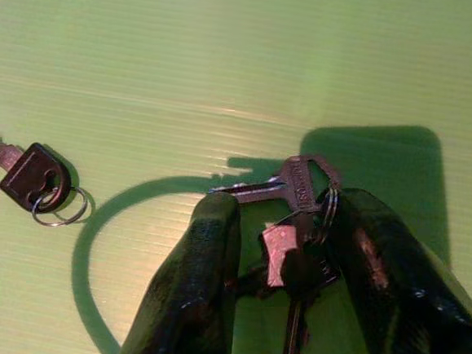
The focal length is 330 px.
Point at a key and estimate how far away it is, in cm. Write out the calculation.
Location: (35, 169)
Edge pixels: (35, 143), (35, 201)
Span in pixels = 201 - 143 = 58 px
Physical span ≈ 2.2 cm
Depth = focal length * physical span / span in pixels = 330 * 2.2 / 58 = 12.5 cm
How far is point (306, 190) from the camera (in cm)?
10.8
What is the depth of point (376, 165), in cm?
11.2
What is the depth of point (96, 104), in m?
0.126
